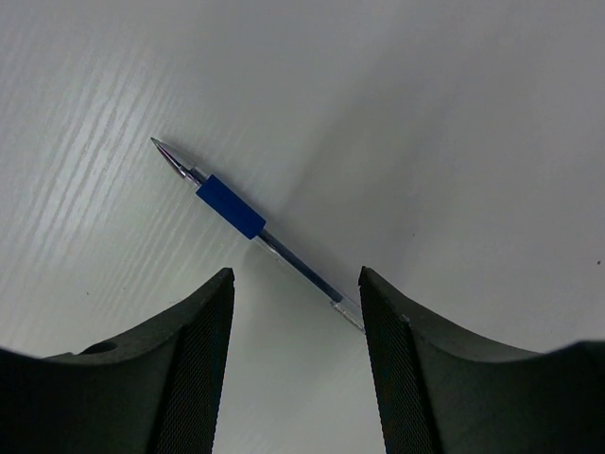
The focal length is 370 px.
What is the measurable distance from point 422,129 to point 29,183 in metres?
0.160

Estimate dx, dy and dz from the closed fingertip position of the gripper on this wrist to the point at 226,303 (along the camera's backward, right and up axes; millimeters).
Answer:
(16, -25, -6)

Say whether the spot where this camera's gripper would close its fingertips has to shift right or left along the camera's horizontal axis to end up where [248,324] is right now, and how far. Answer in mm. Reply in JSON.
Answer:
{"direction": "left", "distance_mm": 23}

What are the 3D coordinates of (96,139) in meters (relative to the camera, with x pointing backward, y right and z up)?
(-0.143, -0.080, 0.035)

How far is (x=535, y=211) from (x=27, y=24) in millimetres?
217

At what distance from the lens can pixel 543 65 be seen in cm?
14.9

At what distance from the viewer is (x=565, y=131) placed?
6.19 inches

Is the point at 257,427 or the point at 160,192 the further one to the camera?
the point at 257,427

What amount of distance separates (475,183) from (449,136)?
24mm

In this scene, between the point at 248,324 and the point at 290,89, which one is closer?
the point at 290,89

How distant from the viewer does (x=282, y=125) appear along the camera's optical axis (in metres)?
0.147

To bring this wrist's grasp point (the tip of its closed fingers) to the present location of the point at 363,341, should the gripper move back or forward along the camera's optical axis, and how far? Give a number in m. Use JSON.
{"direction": "forward", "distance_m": 0.031}

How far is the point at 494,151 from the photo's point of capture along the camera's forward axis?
0.517 feet

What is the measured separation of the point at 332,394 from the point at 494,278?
9.9cm

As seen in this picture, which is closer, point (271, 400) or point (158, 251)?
point (158, 251)

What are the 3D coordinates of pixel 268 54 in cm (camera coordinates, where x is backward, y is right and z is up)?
(-13.9, -1.2, 6.6)

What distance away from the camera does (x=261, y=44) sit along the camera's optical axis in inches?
5.44

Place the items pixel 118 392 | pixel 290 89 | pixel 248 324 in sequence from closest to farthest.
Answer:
pixel 118 392
pixel 290 89
pixel 248 324

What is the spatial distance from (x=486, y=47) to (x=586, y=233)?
10.0cm

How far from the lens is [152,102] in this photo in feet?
0.462

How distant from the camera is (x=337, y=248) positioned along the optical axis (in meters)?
0.164

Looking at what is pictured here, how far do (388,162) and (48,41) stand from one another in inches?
5.37

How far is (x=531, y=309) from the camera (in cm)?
18.2

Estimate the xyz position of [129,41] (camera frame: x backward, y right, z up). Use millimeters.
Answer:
(-134, -63, 69)

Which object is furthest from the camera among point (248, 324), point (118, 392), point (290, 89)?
point (248, 324)

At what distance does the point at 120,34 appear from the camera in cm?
13.3

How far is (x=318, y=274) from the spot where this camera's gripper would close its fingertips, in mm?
20
